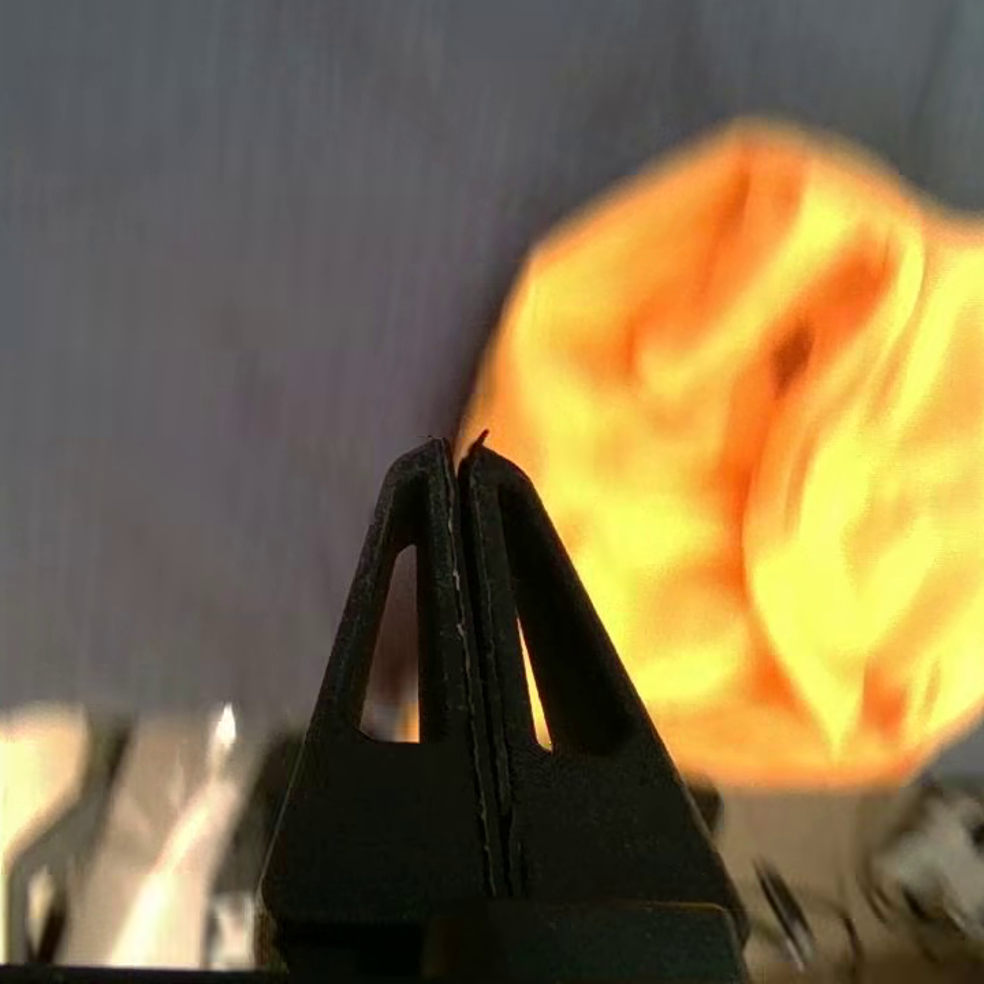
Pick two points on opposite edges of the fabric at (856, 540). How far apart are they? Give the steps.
Actual size ~ 17.2 cm
Opposite edges: (856, 152), (856, 779)
Apparent size = 779 - 152 = 627 px
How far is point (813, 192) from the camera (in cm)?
18.4
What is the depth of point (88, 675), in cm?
23.2
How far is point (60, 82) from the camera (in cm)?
16.7
